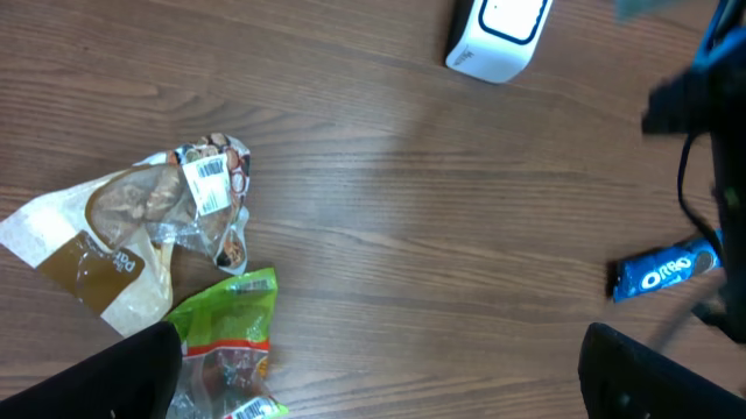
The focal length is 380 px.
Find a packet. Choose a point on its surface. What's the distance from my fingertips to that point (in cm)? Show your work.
Where the fingertips would meet: pixel (370, 345), depth ≈ 9.5 cm
Packet: pixel (94, 233), depth ≈ 33.6 cm
Forward = object depth - fingertip depth = 33.6 - 9.5 = 24.1 cm
Right of the fingertips ≈ -25.0 cm
Down from the fingertips ≈ -1.4 cm
Straight-line distance = √(forward² + right² + down²) = √(24.1² + (-25.0)² + (-1.4)²) = 34.8 cm
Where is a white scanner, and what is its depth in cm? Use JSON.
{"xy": [498, 25], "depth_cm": 41.7}
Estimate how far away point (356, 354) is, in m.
0.436
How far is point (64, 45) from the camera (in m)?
0.368
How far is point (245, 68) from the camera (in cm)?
41.2
